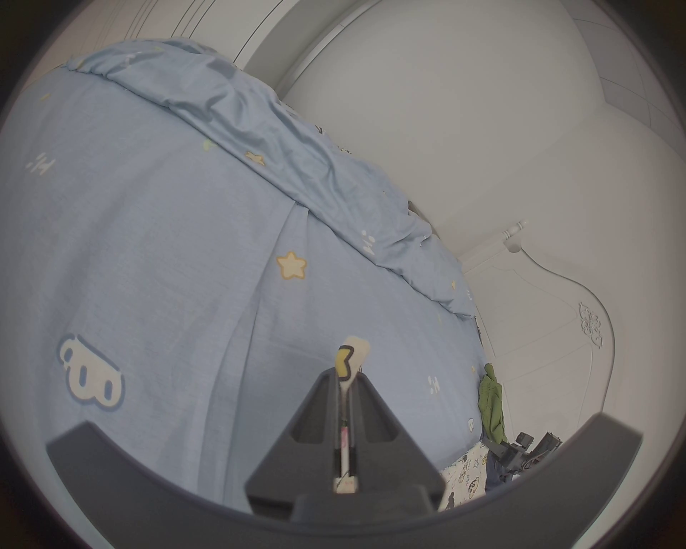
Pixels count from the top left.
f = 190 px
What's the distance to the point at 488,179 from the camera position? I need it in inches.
Roughly 44.6 inches.
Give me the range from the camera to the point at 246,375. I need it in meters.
Roughly 0.112 meters.
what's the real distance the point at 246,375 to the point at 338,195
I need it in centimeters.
Roughly 28.6 centimeters.
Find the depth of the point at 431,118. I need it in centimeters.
Roughly 89.5 centimeters.
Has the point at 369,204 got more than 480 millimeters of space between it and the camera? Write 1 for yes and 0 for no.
0
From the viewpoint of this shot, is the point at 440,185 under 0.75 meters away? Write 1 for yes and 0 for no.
0
